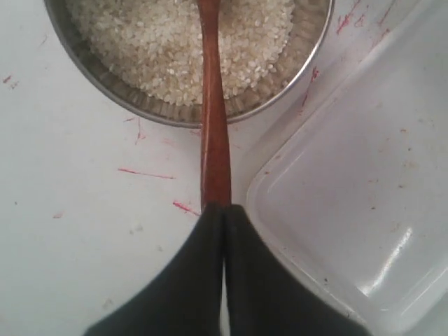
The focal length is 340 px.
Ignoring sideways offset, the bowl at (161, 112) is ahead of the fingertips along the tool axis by 7 cm.
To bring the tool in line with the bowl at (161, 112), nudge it left.
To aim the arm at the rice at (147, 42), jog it 4 cm to the left and 6 cm up.
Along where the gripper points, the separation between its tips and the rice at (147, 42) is 10 cm.
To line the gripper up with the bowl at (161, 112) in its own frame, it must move 3 cm up.
